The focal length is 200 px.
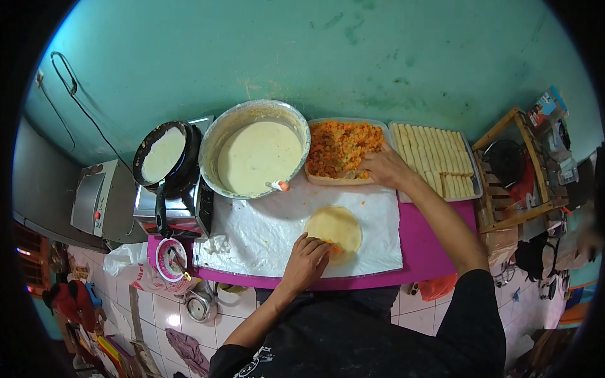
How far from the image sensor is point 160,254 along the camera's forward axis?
49.4cm

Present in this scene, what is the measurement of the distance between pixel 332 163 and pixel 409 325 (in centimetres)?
125.3

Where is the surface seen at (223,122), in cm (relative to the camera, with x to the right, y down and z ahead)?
(-24.7, -20.7, 54.9)

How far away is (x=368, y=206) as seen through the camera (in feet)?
1.80

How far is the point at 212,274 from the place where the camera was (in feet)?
1.64

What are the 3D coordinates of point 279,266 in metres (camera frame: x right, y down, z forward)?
(-0.065, 0.210, 0.501)

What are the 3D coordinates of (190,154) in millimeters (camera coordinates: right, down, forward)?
(-306, -95, 467)

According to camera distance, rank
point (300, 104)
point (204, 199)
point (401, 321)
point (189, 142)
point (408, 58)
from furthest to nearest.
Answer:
1. point (401, 321)
2. point (300, 104)
3. point (204, 199)
4. point (189, 142)
5. point (408, 58)

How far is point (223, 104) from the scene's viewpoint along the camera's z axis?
21.93 inches

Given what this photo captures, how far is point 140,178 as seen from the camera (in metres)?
0.43

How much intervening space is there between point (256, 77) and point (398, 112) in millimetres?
459

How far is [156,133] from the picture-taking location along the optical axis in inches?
19.05

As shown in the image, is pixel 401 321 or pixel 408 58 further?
pixel 401 321

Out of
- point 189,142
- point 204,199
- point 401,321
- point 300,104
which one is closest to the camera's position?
point 189,142

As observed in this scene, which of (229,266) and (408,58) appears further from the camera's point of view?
(229,266)

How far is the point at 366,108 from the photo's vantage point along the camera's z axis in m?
0.56

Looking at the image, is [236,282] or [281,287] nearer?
[281,287]

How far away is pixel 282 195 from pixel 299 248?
0.630 feet

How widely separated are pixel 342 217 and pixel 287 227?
0.512 ft

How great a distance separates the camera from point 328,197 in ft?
1.84

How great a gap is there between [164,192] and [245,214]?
246mm

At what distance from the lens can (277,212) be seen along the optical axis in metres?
0.56

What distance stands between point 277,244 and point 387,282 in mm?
333
